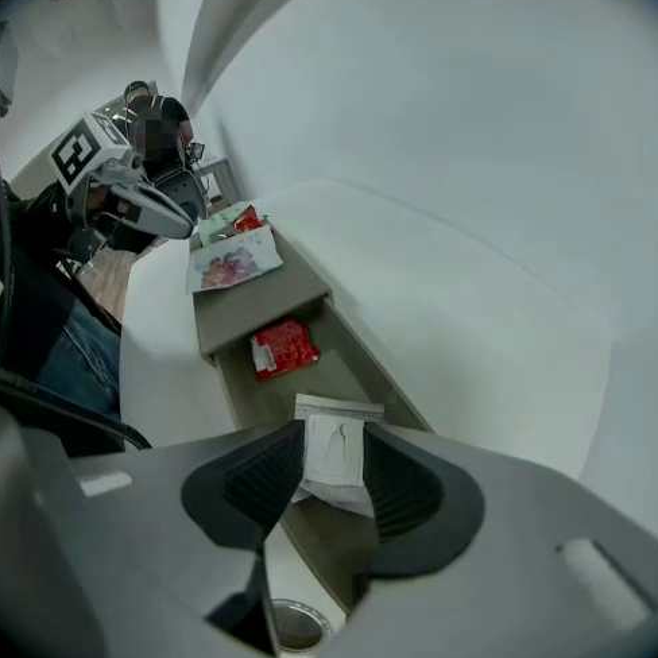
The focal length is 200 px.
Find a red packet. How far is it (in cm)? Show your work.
Pixel: (282, 348)
Edge pixels: (254, 358), (307, 337)
Apparent size = √((307 - 254)² + (358 - 337)²) = 57 px
Actual size ≈ 5.4 cm
Distance = focal length × actual size / apparent size = 200 × 5.4 / 57 = 18.9 cm
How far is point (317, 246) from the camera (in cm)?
31.9
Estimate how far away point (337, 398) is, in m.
0.17
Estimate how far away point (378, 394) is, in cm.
15.7
